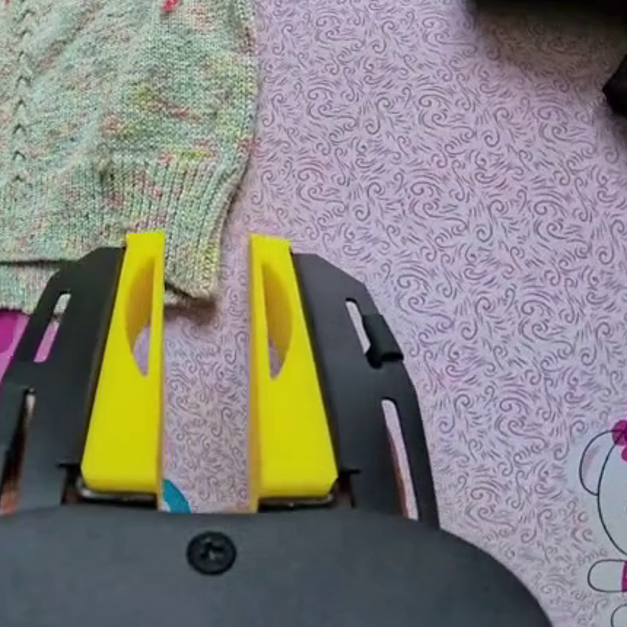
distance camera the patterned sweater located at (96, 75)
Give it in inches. 10 inches
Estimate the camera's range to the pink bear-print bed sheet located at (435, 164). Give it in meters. 0.20 meters
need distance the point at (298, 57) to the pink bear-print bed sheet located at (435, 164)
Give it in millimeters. 102 millimeters
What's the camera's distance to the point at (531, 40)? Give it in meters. 0.17 meters
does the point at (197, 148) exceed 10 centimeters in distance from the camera yep
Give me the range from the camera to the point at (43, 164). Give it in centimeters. 27 centimeters
